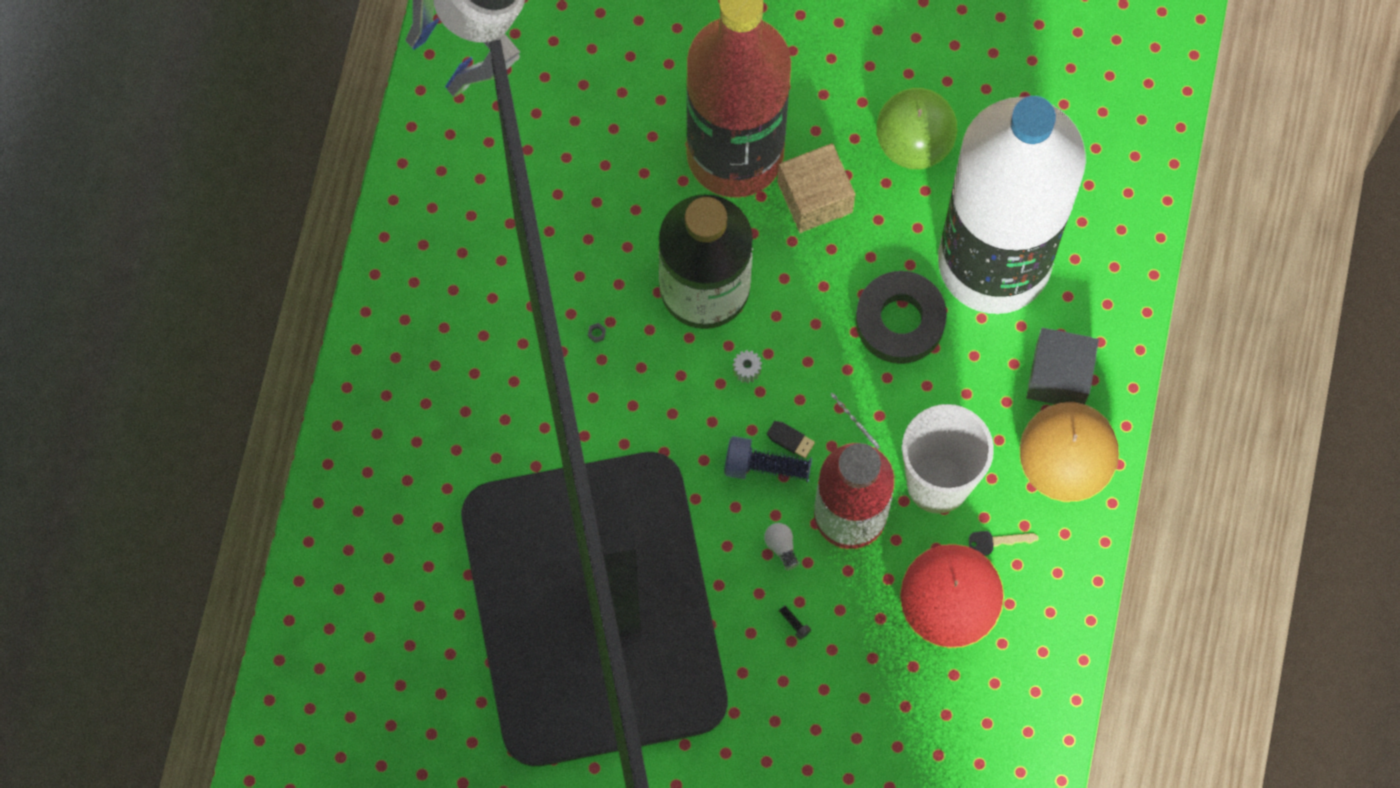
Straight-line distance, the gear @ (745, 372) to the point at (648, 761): 0.3m.
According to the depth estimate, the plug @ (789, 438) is 2.6m from the camera.
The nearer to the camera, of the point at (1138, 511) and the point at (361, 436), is the point at (361, 436).
